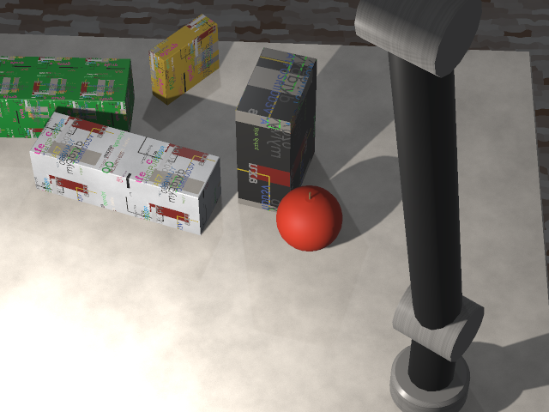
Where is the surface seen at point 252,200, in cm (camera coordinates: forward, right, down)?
(179.1, -2.6, -0.7)

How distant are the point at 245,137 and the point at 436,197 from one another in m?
0.461

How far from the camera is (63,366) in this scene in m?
1.658

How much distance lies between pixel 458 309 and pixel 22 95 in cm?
62.6

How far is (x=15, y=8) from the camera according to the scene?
10.158 ft

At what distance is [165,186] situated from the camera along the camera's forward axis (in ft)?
5.685

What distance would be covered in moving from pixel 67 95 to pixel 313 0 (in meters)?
1.358

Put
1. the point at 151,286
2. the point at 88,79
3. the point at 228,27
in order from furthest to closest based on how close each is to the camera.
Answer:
the point at 228,27, the point at 88,79, the point at 151,286

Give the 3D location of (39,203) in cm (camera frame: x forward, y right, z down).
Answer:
(180.5, -27.7, -0.3)

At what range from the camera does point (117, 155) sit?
5.783ft

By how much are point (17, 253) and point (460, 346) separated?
0.540 metres

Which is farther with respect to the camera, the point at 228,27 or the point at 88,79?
the point at 228,27

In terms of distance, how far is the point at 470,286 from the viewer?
172.7 cm

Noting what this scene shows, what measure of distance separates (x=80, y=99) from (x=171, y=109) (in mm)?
133

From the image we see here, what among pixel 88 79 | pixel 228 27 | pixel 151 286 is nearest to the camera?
pixel 151 286

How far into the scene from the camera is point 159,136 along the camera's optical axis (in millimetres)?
1873

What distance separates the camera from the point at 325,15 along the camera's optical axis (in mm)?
3082

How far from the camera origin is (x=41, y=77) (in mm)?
1841

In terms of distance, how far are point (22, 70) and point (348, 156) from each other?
40.6cm

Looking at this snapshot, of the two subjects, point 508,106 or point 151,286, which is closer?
point 151,286

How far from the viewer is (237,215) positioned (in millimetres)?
1793

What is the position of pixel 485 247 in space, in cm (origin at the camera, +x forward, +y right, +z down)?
(176.2, 24.3, 4.8)
